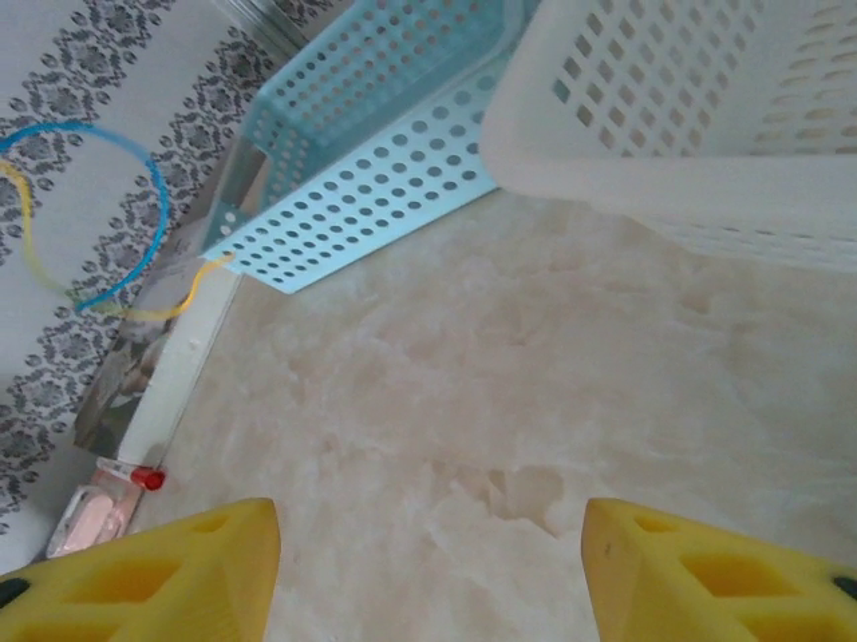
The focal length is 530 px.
Question: If the gripper kept going straight, would its path pass within 1.5cm of the light blue basket at pixel column 403, row 157?
1: Yes 2: No
Answer: 2

Question: Which is it in the photo: is the light blue basket at pixel column 403, row 157 to the left or to the right of the white basket at pixel column 733, row 90?
1: left 2: right
Answer: 1

Question: Which vertical direction in the image leads the gripper away from the white basket at pixel column 733, row 90?
1: down 2: up
Answer: 1

